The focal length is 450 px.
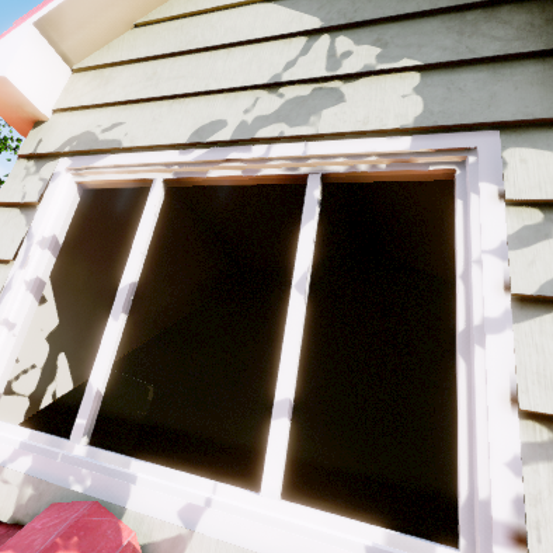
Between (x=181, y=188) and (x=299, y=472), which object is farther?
(x=299, y=472)

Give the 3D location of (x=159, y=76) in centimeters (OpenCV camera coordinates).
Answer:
(-50, -85, 177)

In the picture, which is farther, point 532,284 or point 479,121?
point 479,121

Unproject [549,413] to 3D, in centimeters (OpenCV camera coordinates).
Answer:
(53, 26, 101)

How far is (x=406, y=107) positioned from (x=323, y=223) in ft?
9.73

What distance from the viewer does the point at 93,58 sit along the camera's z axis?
6.40 ft

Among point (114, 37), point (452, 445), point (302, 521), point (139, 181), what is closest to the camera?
point (302, 521)

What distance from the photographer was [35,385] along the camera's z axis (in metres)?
1.94

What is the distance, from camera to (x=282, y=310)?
6.49 meters

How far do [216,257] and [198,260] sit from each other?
32 centimetres

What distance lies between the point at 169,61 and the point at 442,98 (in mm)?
1122

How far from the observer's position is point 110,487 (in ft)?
3.89

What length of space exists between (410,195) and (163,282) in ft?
6.10

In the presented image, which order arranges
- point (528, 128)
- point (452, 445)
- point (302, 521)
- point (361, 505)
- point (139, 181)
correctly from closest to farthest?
1. point (302, 521)
2. point (528, 128)
3. point (139, 181)
4. point (452, 445)
5. point (361, 505)

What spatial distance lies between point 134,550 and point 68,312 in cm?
130

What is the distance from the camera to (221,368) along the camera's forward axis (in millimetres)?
7508

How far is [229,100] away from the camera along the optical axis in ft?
5.28

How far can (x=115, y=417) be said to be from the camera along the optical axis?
16.4ft

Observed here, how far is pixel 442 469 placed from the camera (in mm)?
7201

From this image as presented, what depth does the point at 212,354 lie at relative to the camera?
7.39 meters

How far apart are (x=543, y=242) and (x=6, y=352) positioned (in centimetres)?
163

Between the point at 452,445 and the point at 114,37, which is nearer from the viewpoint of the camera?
the point at 114,37

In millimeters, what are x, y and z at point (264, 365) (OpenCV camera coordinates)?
(-238, 1333, 7175)
